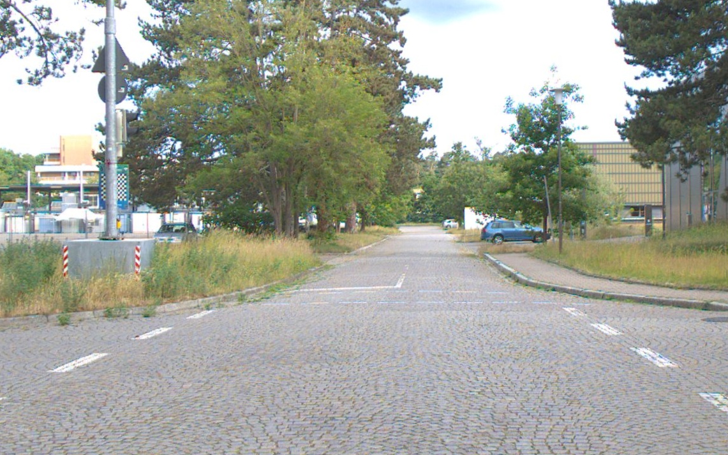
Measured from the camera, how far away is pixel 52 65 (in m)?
26.2

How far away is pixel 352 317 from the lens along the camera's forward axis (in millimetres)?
16088

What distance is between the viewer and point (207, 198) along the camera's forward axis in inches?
2138

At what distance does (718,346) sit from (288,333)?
5.48 m

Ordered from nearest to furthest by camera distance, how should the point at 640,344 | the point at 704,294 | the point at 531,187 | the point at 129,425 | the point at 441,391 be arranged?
the point at 129,425
the point at 441,391
the point at 640,344
the point at 704,294
the point at 531,187

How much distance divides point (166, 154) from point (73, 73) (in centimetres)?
3562

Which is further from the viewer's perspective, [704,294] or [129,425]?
[704,294]

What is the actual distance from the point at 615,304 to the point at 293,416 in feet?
38.5

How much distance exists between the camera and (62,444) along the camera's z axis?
23.7 feet

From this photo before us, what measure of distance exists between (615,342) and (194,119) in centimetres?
4284

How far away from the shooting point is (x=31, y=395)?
30.4ft

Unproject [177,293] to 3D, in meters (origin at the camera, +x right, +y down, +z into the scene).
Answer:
(-3.33, 1.11, 18.57)

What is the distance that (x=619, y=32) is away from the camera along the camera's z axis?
38.3 m

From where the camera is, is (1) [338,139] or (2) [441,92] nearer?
(1) [338,139]

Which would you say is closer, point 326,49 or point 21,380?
point 21,380

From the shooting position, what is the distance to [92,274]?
1895 cm

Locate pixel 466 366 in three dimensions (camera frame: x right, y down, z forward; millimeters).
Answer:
(1028, 1337, 10383)

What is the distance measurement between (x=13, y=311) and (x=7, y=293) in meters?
1.81

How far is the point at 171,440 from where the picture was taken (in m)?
7.25

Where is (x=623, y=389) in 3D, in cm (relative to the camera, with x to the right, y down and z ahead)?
(224, 134, 886)

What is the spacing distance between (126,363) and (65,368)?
2.04ft

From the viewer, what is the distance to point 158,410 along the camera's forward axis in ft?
27.3

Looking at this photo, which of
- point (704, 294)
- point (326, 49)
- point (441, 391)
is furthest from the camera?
point (326, 49)
